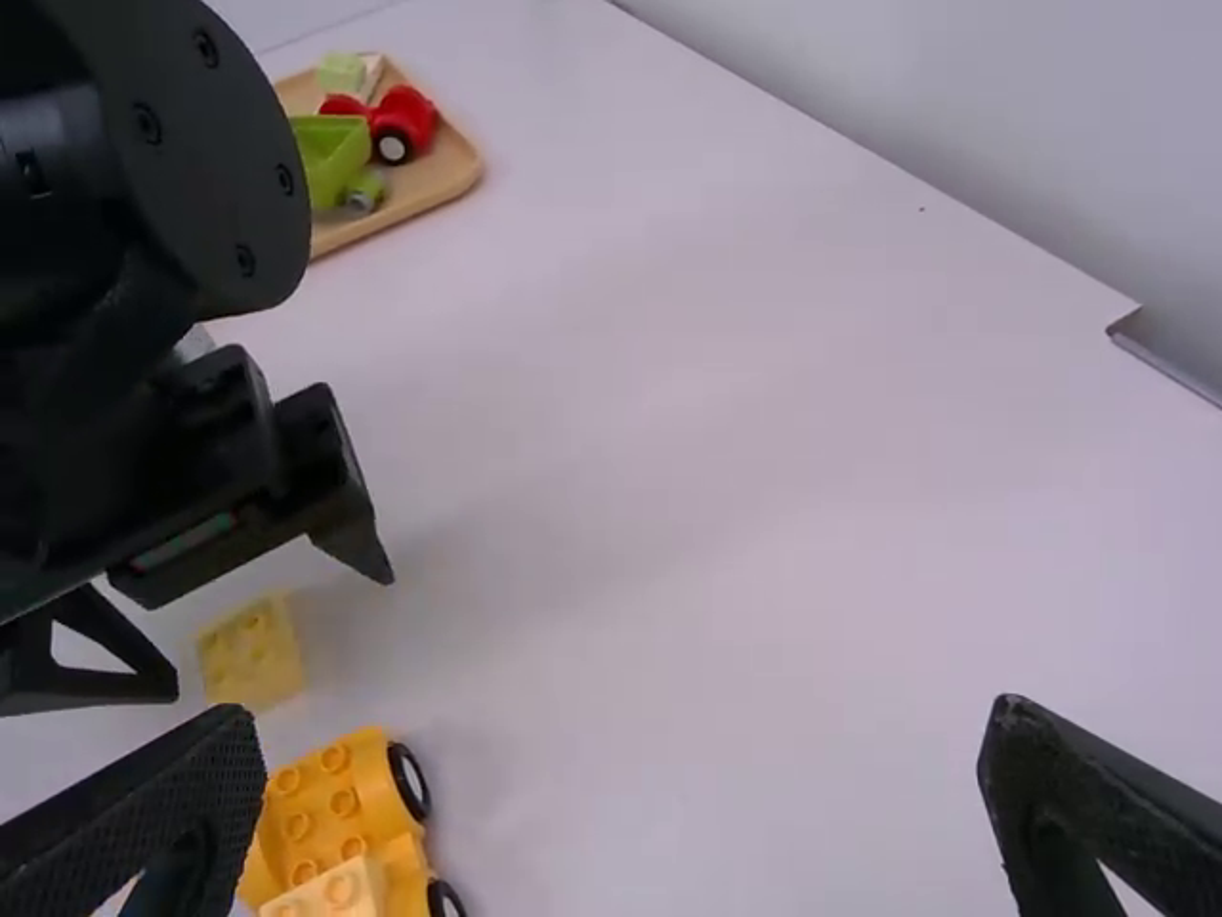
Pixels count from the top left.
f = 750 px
- Width of the block @ column 249, row 650 please. Measure in centimetres. Tell me briefly.
- roughly 3.9 cm
- Straight-line distance, the block @ column 249, row 650 to the car @ column 405, row 119, in centimetres? Tell me briefly.
- ~39.2 cm
- What depth would a depth sensor at the camera report for the block @ column 249, row 650, in centimetres? Answer in a sentence.
- I'd estimate 29.1 cm.
- Distance of the car @ column 405, row 119 from the lens, in centimetres? Answer in a sentence.
- I'd estimate 52.3 cm.
